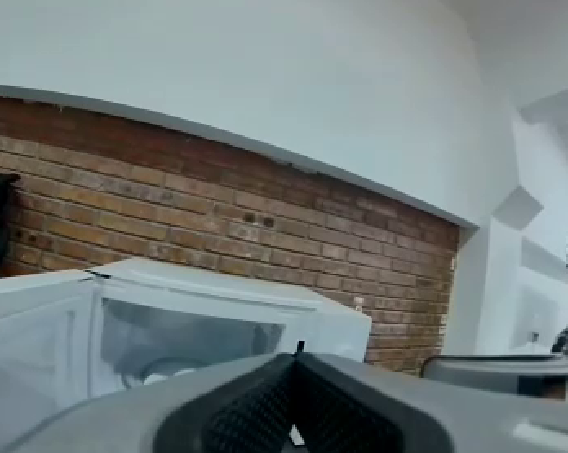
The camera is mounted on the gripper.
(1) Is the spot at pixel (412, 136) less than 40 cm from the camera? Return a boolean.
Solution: false
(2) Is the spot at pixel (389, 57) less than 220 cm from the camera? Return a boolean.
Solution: true
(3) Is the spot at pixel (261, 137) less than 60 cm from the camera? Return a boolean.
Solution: false
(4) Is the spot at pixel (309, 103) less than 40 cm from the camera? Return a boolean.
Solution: false
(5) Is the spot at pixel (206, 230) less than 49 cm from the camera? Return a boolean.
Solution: false
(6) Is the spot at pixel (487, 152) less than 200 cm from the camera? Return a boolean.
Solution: true
